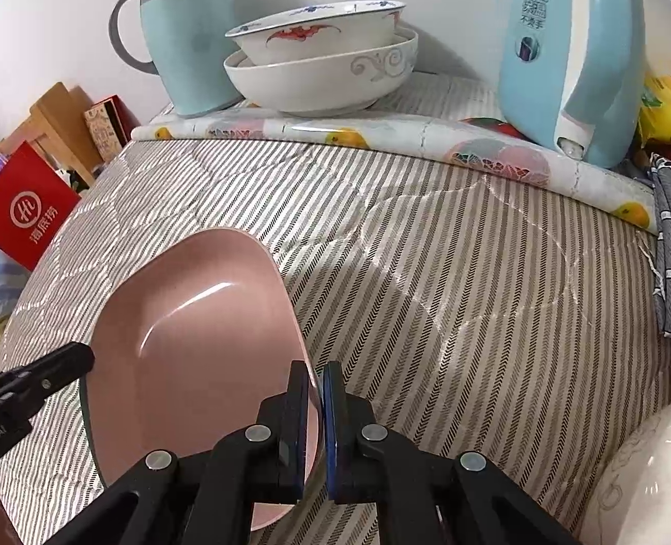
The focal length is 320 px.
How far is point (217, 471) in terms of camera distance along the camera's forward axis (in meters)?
0.06

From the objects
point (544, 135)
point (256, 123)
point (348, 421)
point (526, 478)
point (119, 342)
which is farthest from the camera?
point (256, 123)

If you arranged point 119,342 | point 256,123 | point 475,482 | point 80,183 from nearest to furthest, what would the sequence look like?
point 475,482
point 119,342
point 256,123
point 80,183

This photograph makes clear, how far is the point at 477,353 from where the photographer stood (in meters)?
0.16

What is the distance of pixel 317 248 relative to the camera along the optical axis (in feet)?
0.69

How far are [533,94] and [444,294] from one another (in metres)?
0.19

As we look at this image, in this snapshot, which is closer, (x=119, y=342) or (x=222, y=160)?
(x=119, y=342)

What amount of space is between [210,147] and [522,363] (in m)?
0.34

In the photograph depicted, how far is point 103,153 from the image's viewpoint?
659mm

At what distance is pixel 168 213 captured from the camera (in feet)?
0.87

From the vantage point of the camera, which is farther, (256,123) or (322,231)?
(256,123)

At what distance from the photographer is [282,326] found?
0.556 ft

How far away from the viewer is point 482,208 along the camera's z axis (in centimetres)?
20.5

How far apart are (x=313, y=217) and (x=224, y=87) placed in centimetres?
25.1

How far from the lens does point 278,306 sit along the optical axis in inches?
6.88

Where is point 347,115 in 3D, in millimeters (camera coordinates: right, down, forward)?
(12, -142, 263)

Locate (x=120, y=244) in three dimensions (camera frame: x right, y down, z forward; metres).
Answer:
(-0.208, -0.030, 0.258)

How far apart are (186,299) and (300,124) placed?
0.578 feet

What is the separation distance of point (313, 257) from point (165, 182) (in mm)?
203

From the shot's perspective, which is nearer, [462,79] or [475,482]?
[475,482]

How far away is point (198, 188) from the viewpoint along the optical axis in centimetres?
27.3

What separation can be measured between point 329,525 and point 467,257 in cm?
17.2

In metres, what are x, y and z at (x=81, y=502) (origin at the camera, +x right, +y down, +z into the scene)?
(-0.186, 0.169, 0.130)
